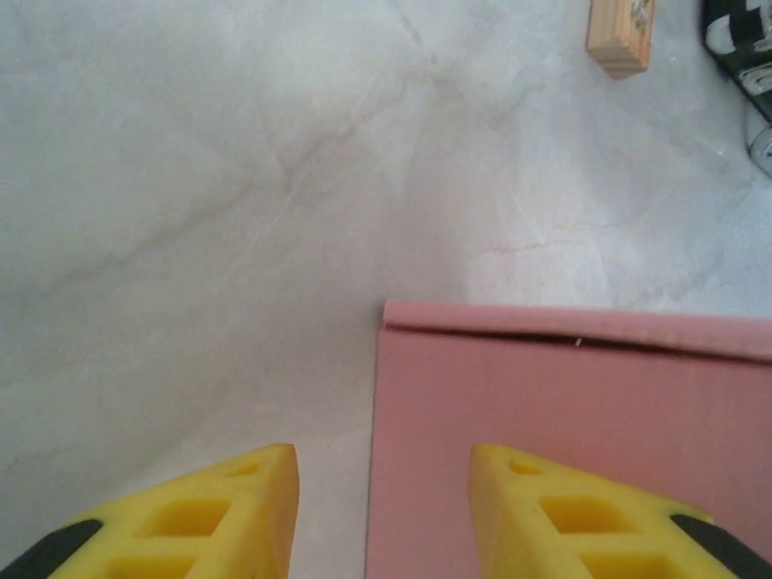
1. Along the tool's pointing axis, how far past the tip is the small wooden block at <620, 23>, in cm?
15.9 cm
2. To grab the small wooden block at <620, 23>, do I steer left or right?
right
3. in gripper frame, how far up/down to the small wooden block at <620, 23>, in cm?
up: 8.7 cm
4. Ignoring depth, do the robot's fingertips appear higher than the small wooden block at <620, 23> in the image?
no
